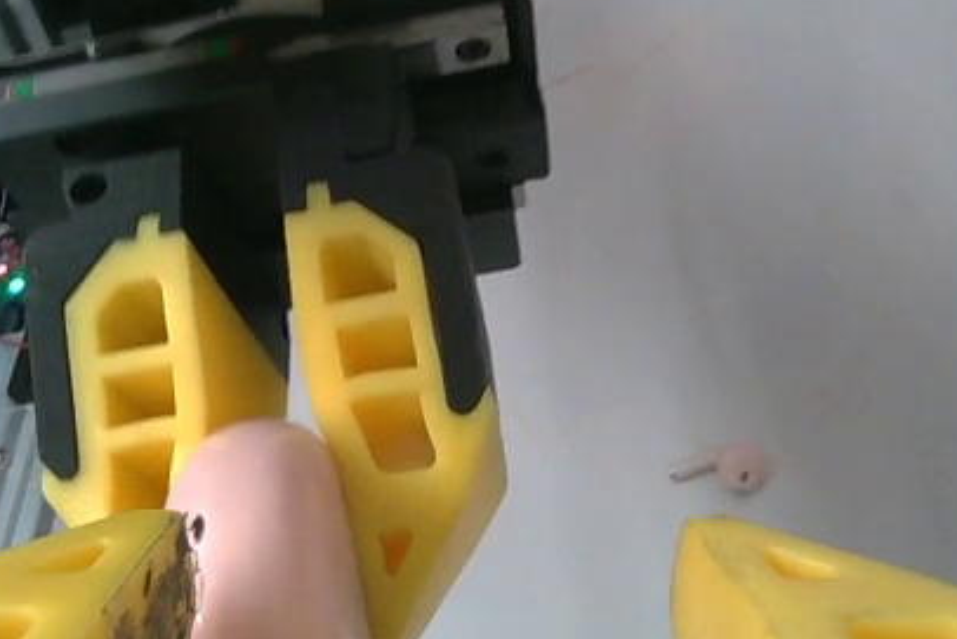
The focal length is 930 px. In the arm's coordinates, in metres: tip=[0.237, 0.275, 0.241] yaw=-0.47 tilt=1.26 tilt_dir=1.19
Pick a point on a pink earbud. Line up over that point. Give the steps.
Pink earbud: pixel (741, 468)
Where the gripper would land: below the picture
Error right in the picture ~ 0.053 m
Error up in the picture ~ 0.130 m
Picture right, in the arm's axes = (cos(yaw), sin(yaw)) = (cos(-0.47), sin(-0.47)) = (0.892, -0.453)
Picture up, in the arm's axes = (-sin(yaw), cos(yaw)) = (0.453, 0.892)
Move = error right * picture right + error up * picture up = 0.053 * (0.892, -0.453) + 0.130 * (0.453, 0.892) = (0.106, 0.092) m
New position = tip + move = (0.237, 0.275) + (0.106, 0.092) = (0.343, 0.367) m
Distance to move = sqrt(0.106**2 + 0.092**2) = 0.140 m
Lined up to begin with (within 0.02 m)? 0.140 >= 0.02, so no
